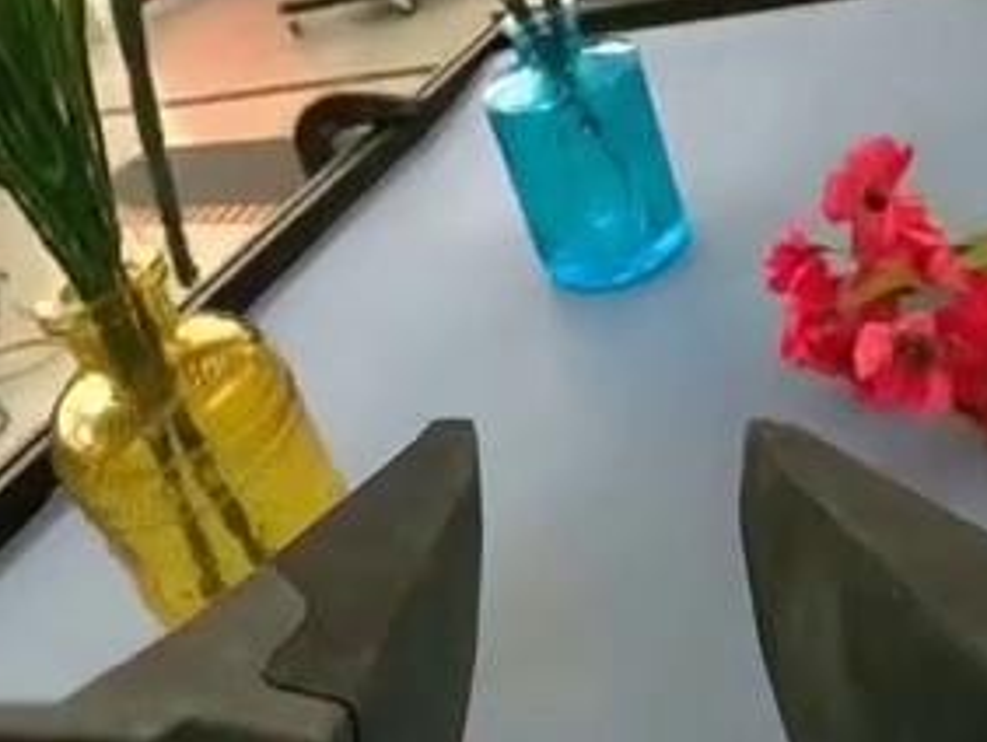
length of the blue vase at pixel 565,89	10.9 cm
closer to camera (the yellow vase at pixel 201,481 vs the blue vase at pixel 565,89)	the yellow vase
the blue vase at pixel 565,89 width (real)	5.9 cm
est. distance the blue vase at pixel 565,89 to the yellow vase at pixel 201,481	21.0 cm
